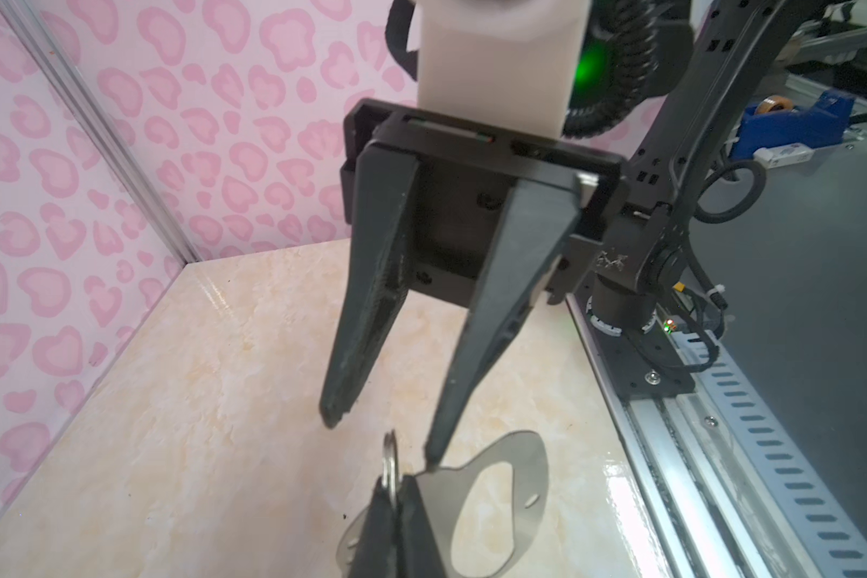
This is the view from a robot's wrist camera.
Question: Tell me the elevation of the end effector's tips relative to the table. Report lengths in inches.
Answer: 10.6 inches

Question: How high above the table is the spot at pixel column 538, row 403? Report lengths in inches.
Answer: 0.0 inches

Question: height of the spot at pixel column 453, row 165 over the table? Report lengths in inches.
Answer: 12.4 inches

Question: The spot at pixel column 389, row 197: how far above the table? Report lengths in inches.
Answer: 12.4 inches

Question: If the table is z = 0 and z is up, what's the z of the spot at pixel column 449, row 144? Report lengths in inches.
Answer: 12.5 inches

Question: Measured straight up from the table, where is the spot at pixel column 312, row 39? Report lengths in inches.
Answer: 11.7 inches

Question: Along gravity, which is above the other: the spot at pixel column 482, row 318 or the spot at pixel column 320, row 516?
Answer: The spot at pixel column 482, row 318

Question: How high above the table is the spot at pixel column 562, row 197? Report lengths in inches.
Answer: 12.0 inches

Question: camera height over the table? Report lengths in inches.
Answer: 14.5 inches

